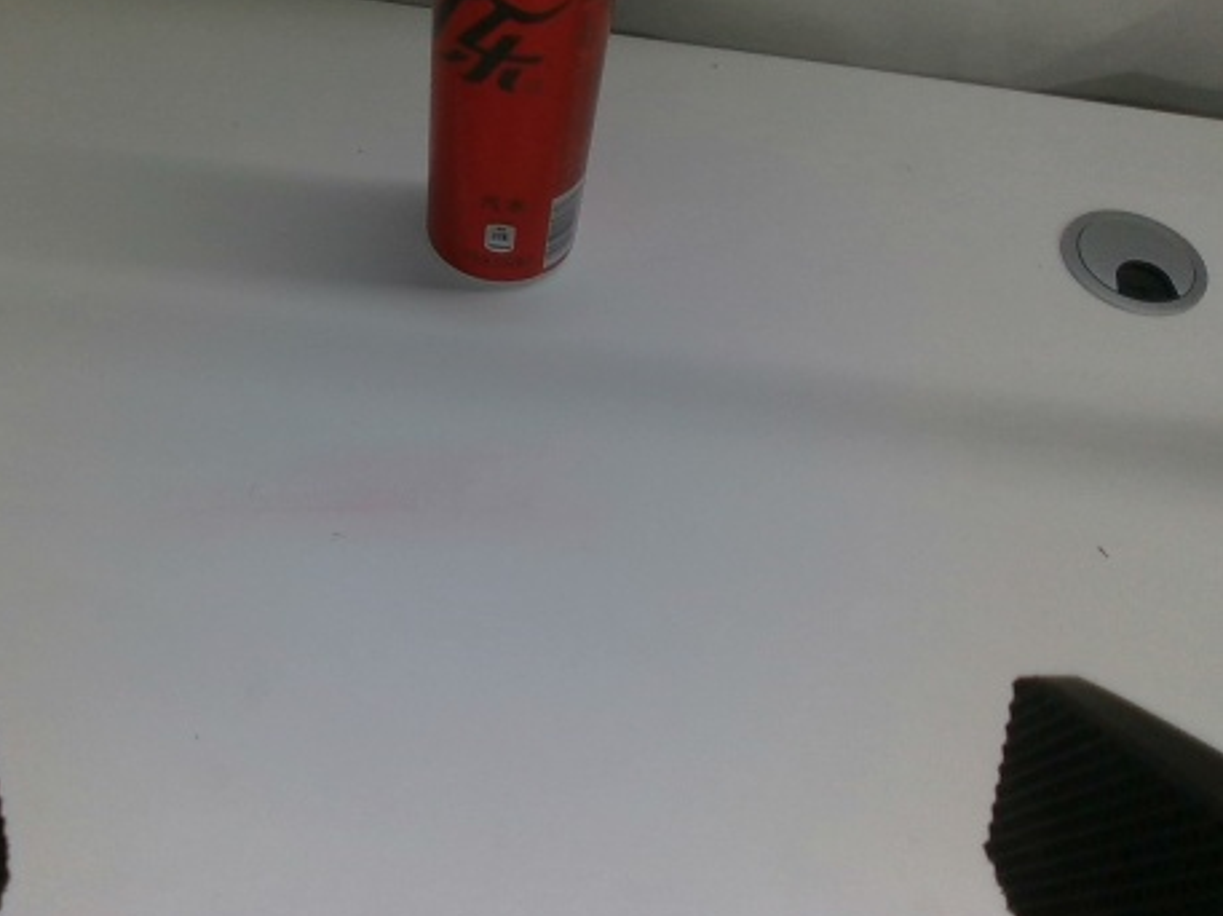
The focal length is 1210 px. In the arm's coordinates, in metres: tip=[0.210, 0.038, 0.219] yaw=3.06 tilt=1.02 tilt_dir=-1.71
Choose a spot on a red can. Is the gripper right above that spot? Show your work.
Red can: pixel (520, 17)
Spot straight below the gripper: below the picture
Offset right in the picture: about 0.020 m
Offset up in the picture: about 0.273 m
Picture right, in the arm's axes = (cos(yaw), sin(yaw)) = (cos(3.06), sin(3.06)) = (-0.997, 0.082)
Picture up, in the arm's axes = (-sin(yaw), cos(yaw)) = (-0.082, -0.997)
Move = offset right * picture right + offset up * picture up = 0.020 * (-0.997, 0.082) + 0.273 * (-0.082, -0.997) = (-0.042, -0.271) m
New position = tip + move = (0.210, 0.038) + (-0.042, -0.271) = (0.168, -0.233) m
Length of the move = sqrt((-0.042)^2 + (-0.271)^2) = 0.274 m
Lined up (within 0.02 m)? 0.274 >= 0.02, so no
